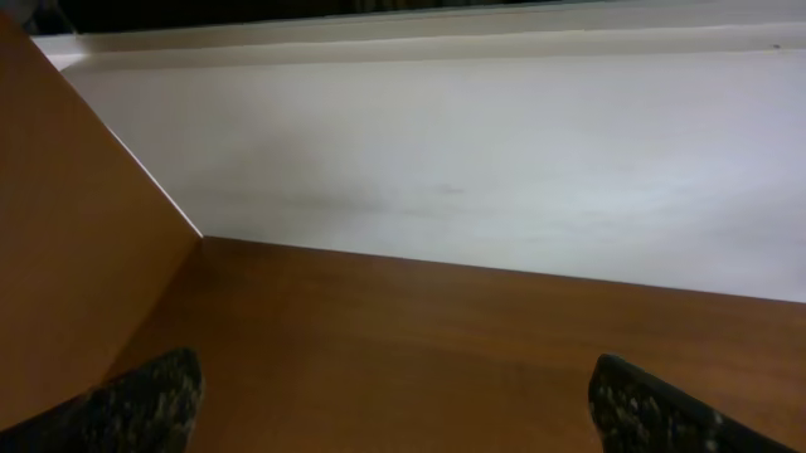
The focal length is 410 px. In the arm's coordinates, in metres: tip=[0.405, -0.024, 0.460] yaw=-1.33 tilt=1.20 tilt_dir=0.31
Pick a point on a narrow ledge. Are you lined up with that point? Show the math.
Narrow ledge: pixel (378, 48)
Where the gripper would land if lowered straight down: below the picture
Gap right in the picture ≈ -0.045 m
Gap up in the picture ≈ 0.389 m
Picture right, in the arm's axes = (cos(yaw), sin(yaw)) = (cos(-1.33), sin(-1.33)) = (0.238, -0.971)
Picture up, in the arm's axes = (-sin(yaw), cos(yaw)) = (0.971, 0.238)
Move = gap right * picture right + gap up * picture up = -0.045 * (0.238, -0.971) + 0.389 * (0.971, 0.238) = (0.367, 0.136) m
New position = tip + move = (0.405, -0.024) + (0.367, 0.136) = (0.772, 0.112) m
Length of the move = sqrt(0.367^2 + 0.136^2) = 0.391 m
Lined up (within 0.02 m)? 0.391 >= 0.02, so no
